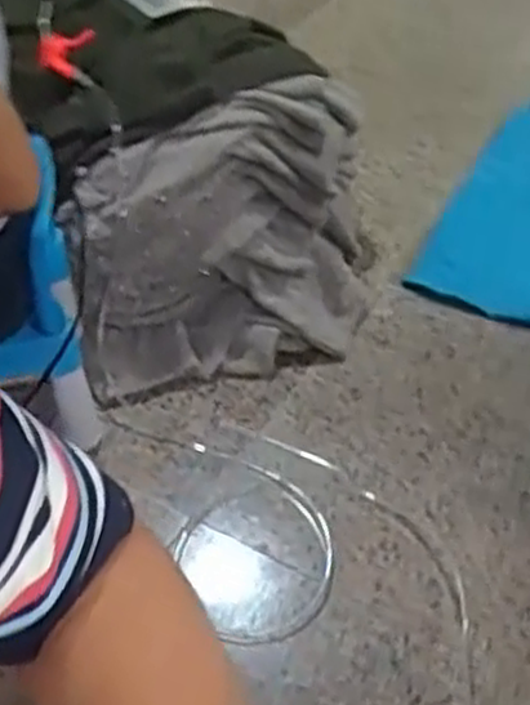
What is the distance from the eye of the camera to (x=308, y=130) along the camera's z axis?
1.497 meters

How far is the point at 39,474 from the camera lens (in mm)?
335

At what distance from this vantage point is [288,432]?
4.854ft

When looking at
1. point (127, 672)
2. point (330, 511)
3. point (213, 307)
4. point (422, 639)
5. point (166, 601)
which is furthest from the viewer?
point (213, 307)

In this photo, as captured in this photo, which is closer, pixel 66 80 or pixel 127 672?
pixel 127 672

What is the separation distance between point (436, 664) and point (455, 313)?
0.628 metres

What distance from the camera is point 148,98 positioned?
150.2 centimetres

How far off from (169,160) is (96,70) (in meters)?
0.255

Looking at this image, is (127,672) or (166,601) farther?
(166,601)

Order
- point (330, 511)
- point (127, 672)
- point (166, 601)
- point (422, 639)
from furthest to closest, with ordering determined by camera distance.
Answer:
point (330, 511), point (422, 639), point (166, 601), point (127, 672)

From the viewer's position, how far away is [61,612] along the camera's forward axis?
36.5cm

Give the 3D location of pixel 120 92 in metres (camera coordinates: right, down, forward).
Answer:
(-0.227, -0.409, 1.536)

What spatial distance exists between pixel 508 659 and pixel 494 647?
0.075 ft

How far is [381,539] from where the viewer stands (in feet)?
4.363

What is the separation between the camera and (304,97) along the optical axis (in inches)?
58.37

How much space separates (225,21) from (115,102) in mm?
230

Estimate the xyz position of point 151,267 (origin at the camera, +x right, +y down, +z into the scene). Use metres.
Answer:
(-0.172, -0.129, 1.477)

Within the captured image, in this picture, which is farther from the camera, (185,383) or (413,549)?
(185,383)

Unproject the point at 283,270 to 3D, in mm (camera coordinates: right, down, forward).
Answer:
(28, -129, 1535)

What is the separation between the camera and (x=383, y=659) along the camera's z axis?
3.995 ft

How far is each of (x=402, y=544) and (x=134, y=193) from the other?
0.636m

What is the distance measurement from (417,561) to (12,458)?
3.477 ft

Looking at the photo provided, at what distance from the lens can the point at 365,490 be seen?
1.378 meters
